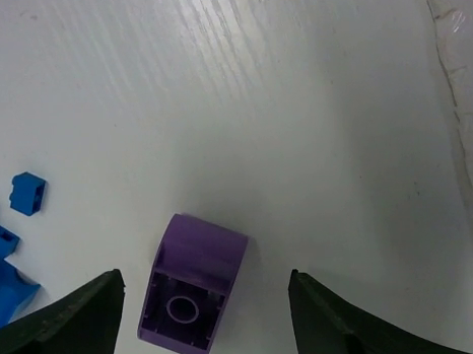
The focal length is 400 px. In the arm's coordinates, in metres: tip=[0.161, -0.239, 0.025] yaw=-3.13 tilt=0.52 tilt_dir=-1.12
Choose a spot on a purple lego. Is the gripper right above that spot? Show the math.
Purple lego: pixel (200, 255)
Spot straight below the gripper: (205, 282)
Error right in the image ≈ -0.003 m
Error up in the image ≈ 0.008 m
Image right, in the arm's axes = (cos(yaw), sin(yaw)) = (cos(-3.13), sin(-3.13)) = (-1.000, -0.012)
Image up, in the arm's axes = (-sin(yaw), cos(yaw)) = (0.012, -1.000)
Move = error right × image right + error up × image up = -0.003 × (-1.000, -0.012) + 0.008 × (0.012, -1.000) = (0.003, -0.008) m
Target = tip + move = (0.161, -0.239) + (0.003, -0.008) = (0.164, -0.247) m
Length of the move = √(0.003² + (-0.008)²) = 0.009 m
Lined up (within 0.02 m)? 0.009 < 0.02, so yes
